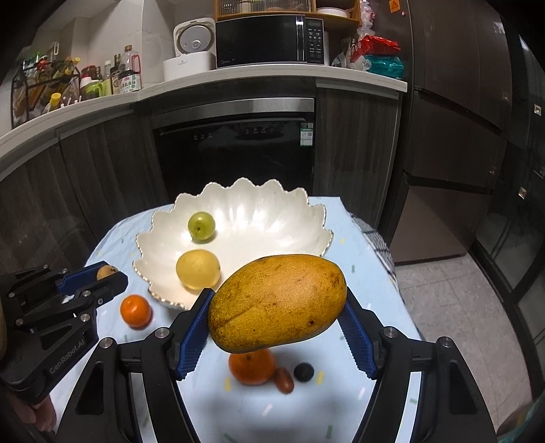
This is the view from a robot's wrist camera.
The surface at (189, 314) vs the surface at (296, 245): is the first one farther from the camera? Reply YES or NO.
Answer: NO
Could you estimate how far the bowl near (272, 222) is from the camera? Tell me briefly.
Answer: 15in from the camera.
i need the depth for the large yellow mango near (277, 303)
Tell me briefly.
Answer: 3in, roughly.
